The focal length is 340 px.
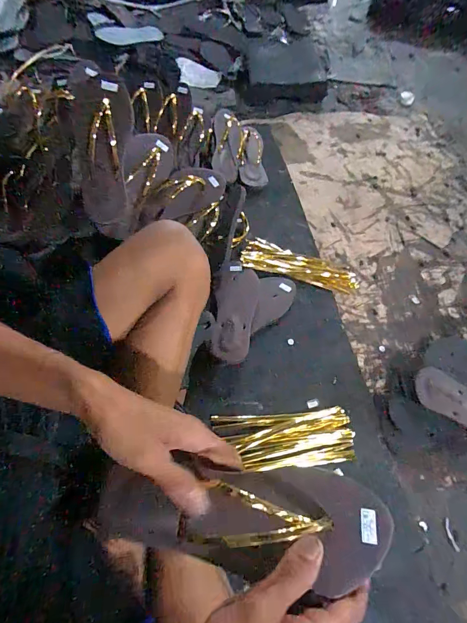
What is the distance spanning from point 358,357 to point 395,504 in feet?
0.806

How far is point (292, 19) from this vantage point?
1.121 meters

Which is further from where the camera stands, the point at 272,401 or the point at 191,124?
the point at 191,124

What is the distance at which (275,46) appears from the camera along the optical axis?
112.8cm

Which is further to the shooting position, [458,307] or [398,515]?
[458,307]

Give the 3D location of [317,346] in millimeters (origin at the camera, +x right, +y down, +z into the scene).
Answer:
(159, 66, 644)

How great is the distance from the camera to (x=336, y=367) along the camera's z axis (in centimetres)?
62.8

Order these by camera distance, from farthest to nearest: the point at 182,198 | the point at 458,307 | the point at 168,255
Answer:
the point at 458,307 → the point at 182,198 → the point at 168,255

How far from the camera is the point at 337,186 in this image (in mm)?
880

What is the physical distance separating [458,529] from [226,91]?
1.356 meters

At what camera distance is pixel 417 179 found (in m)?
0.898

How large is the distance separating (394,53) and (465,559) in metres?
1.520

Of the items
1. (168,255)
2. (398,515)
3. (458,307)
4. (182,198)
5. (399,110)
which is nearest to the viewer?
(168,255)

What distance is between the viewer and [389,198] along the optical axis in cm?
87.1

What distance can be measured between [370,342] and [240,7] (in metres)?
1.250

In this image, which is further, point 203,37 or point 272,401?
point 203,37

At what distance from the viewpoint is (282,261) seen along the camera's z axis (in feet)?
2.420

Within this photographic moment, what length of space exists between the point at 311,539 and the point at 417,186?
903 mm

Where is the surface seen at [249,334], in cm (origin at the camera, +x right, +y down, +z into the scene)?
(3.0, 4.3, 63.3)

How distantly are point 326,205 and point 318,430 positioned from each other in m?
0.545

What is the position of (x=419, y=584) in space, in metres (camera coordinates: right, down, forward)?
(0.261, 0.383, 0.473)

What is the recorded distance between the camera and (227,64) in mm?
1190

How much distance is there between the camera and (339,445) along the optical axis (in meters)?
0.552
